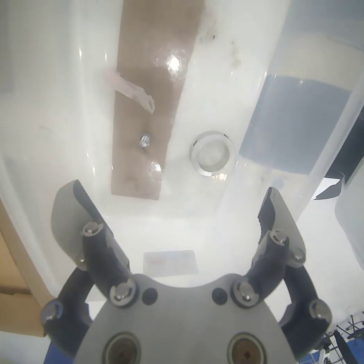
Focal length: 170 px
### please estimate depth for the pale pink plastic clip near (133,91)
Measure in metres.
I'd estimate 0.156 metres.

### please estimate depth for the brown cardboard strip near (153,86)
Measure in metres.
I'd estimate 0.155 metres.

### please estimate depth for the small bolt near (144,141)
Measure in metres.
I'd estimate 0.179 metres.

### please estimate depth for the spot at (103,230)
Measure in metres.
I'd estimate 0.084 metres.

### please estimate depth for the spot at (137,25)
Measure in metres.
I'd estimate 0.131 metres.

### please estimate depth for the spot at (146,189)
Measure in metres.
I'd estimate 0.214 metres.

